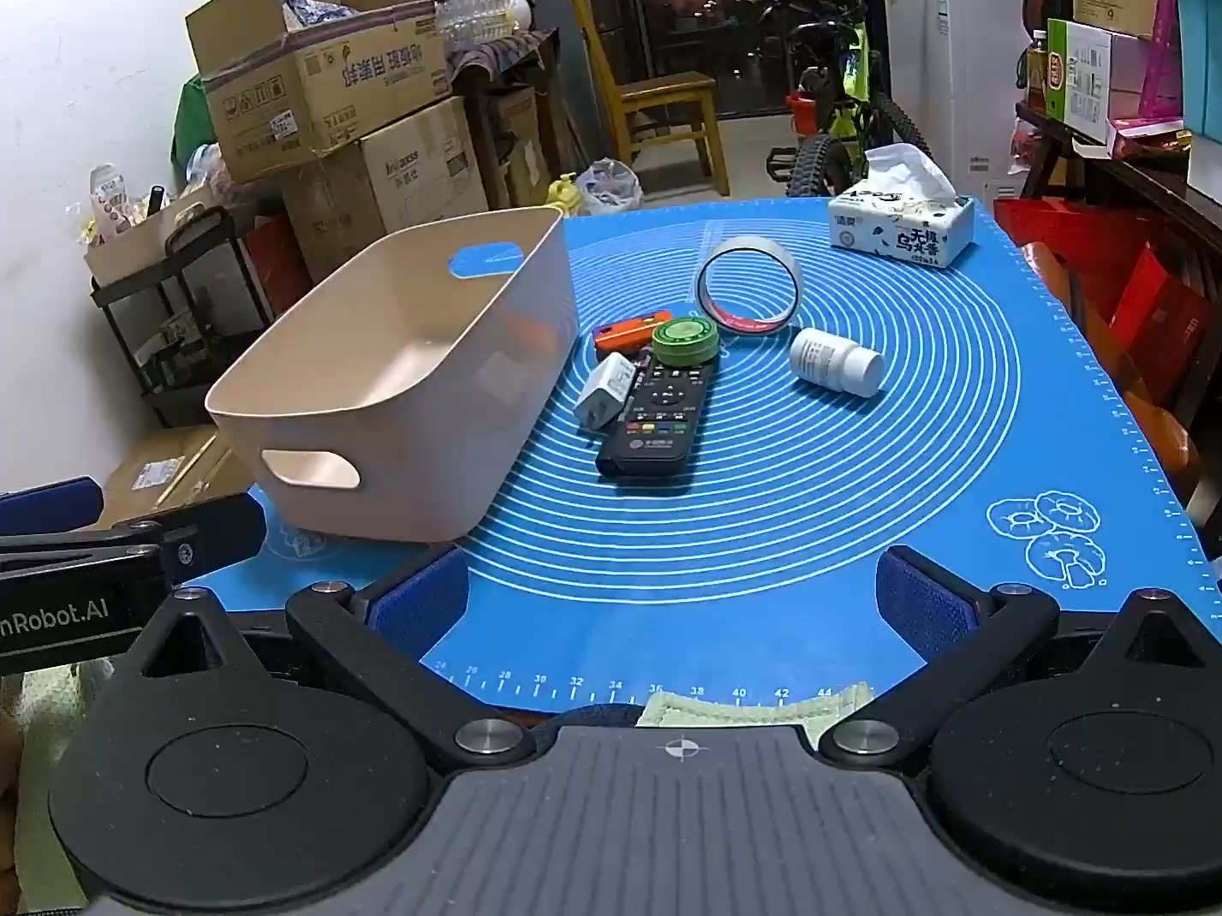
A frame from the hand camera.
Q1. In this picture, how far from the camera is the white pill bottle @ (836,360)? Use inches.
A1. approx. 16.8 in

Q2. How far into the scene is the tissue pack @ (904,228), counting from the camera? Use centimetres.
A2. approx. 58.1 cm

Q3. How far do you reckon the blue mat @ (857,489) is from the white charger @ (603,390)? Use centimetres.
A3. approx. 18.1 cm

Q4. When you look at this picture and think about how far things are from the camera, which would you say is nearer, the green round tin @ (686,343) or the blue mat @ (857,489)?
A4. the blue mat

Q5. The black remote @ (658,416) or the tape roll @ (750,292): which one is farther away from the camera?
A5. the tape roll

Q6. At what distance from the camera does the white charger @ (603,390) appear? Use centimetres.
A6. approx. 43.3 cm

